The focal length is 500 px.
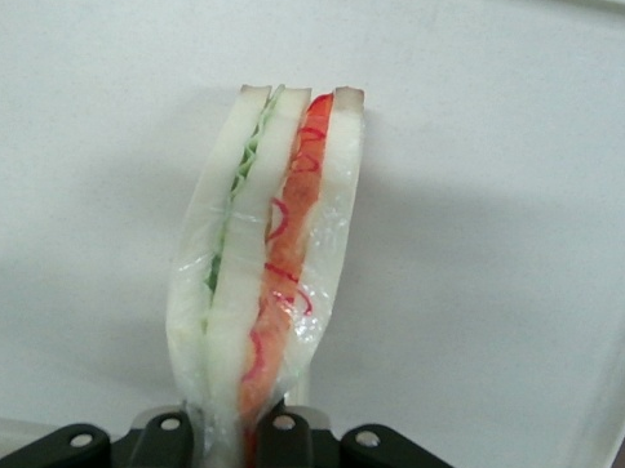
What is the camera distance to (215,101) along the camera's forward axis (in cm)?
21.1

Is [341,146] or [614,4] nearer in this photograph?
[341,146]

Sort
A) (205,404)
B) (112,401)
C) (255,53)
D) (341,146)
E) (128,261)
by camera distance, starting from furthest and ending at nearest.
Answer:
1. (112,401)
2. (128,261)
3. (255,53)
4. (341,146)
5. (205,404)

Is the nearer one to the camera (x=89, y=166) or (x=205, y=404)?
(x=205, y=404)

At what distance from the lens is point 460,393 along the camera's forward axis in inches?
10.33

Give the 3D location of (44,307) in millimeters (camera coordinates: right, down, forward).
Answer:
(-129, 35, 233)

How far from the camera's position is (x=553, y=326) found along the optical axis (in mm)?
255

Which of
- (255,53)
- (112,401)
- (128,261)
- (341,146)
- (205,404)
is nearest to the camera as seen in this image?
(205,404)

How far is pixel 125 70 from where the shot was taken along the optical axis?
8.05 inches

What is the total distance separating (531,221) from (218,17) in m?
0.166

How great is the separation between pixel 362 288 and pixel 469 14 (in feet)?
0.419

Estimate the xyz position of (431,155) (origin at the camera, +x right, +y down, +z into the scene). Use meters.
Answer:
(0.052, -0.035, 0.225)

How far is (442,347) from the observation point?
25.4 centimetres

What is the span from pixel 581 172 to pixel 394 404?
0.143 metres

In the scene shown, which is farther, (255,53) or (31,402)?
(31,402)

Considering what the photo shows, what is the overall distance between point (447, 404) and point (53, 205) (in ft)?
0.710

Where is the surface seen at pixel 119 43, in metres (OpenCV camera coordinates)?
(-0.080, -0.079, 0.201)

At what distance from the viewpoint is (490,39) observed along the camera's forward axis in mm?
212

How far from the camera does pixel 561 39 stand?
0.704ft

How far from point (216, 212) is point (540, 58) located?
15.9 cm

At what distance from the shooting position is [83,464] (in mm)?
101

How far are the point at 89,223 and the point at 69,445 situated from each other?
0.451 feet

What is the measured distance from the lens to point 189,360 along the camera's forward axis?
12.5 cm
